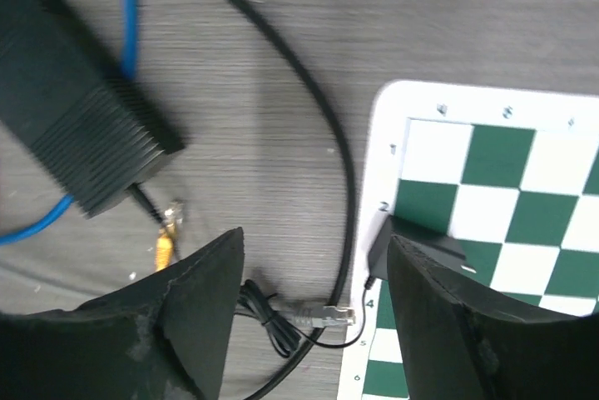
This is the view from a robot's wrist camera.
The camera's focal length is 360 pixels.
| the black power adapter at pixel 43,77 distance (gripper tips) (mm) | 167 |
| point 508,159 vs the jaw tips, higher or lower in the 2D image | higher |
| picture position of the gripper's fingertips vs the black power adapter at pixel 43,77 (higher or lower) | lower |
